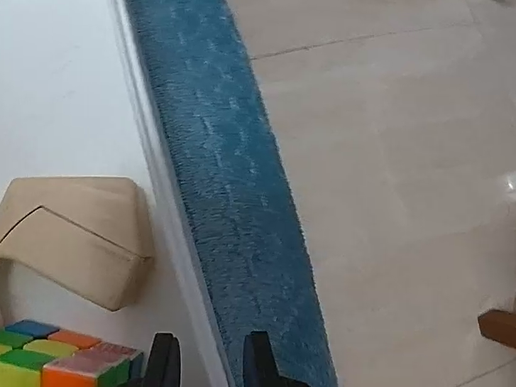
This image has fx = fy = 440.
Is the beige case at pixel (74, 247) more than 0.065 m wide, edge to edge? (yes/no)
no
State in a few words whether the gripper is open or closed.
The gripper is open.
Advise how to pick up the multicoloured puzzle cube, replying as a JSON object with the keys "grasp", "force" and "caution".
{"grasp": "close the fingers on two opposite flat faces", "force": "gentle but firm", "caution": "avoid twisting, as the layers may turn"}
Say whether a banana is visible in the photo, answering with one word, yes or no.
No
